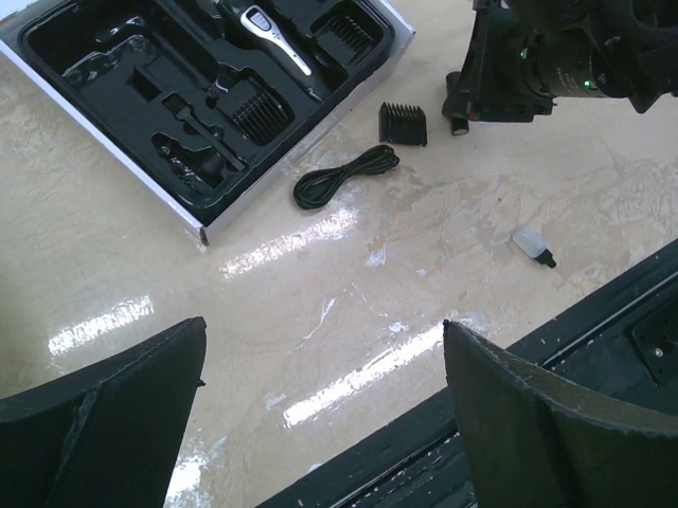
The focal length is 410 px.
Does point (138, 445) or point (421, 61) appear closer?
point (138, 445)

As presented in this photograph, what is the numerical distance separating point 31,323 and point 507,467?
36.6 centimetres

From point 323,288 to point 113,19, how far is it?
0.296m

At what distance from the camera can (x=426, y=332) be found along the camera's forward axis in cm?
40.1

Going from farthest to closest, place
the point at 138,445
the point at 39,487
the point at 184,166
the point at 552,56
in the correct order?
1. the point at 184,166
2. the point at 552,56
3. the point at 138,445
4. the point at 39,487

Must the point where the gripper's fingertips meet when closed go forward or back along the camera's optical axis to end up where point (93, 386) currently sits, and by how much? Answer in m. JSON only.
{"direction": "back", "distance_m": 0.065}

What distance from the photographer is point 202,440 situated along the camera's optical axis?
0.337m

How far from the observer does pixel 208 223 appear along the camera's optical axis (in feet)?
1.025

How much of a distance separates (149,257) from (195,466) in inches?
6.94

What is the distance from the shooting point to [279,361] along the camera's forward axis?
1.189 ft

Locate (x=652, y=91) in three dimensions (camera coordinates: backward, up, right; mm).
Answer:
(-242, 98, 182)

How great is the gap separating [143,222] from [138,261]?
1.35 inches

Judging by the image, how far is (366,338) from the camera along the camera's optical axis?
0.385m

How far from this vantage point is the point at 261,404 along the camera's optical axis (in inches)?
13.88

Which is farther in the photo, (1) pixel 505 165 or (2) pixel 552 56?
(1) pixel 505 165

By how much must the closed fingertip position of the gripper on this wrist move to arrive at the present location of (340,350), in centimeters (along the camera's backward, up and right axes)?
(-22.9, -6.1, 0.3)

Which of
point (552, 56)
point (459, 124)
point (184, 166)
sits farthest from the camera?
point (459, 124)

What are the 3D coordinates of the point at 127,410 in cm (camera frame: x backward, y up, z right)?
(-9.3, -3.5, -5.0)

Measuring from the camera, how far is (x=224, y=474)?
13.24 inches

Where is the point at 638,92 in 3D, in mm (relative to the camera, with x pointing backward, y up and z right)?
(-247, 100, 177)

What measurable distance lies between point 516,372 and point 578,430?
3.1 cm

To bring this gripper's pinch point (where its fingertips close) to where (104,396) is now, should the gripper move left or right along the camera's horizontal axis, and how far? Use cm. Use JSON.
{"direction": "left", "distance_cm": 4.1}

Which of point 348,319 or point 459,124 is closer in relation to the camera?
point 348,319

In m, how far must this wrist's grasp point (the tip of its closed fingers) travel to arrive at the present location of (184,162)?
0.232

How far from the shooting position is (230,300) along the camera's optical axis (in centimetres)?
36.1

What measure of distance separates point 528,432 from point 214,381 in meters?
0.312

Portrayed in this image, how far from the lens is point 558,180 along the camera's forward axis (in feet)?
1.550
